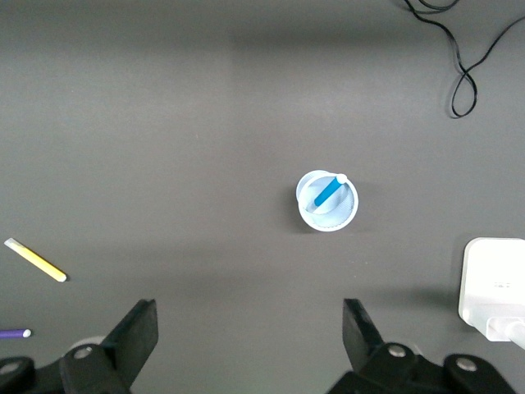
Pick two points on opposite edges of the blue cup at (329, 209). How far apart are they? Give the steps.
Physical size ≈ 9.5 cm
Edges: (321, 171), (334, 231)
Size in pixels = √((334 - 321)² + (231 - 171)²) = 61 px
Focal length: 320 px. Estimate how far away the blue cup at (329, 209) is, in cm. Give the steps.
Distance = focal length · physical size / size in pixels = 320 · 9.5 / 61 = 49.8 cm
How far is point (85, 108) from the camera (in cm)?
57.4
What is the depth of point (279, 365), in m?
0.632
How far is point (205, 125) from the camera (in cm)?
57.0
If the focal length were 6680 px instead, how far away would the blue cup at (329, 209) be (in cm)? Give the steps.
Distance = focal length · physical size / size in pixels = 6680 · 9.5 / 61 = 1040.3 cm
